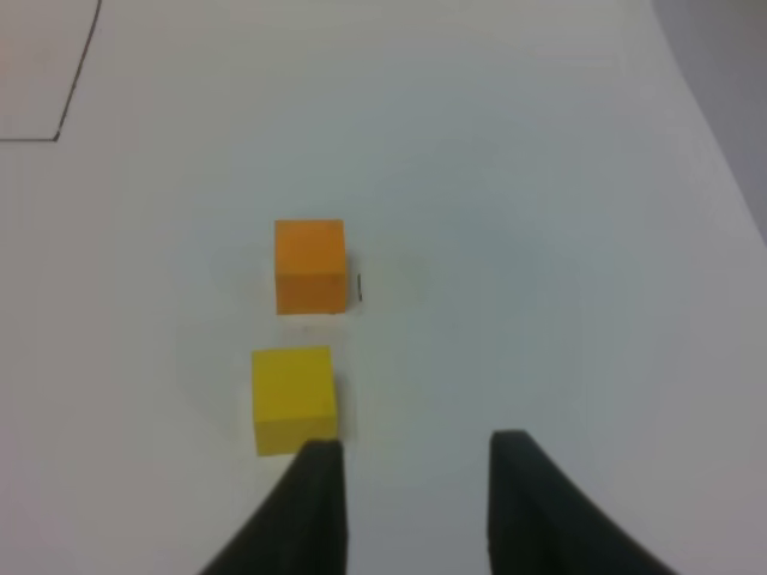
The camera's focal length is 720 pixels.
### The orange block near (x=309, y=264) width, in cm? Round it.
4cm

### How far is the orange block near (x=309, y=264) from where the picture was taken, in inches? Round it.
16in

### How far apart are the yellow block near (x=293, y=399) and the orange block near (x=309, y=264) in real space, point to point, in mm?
82mm

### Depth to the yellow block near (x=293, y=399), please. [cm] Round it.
35cm

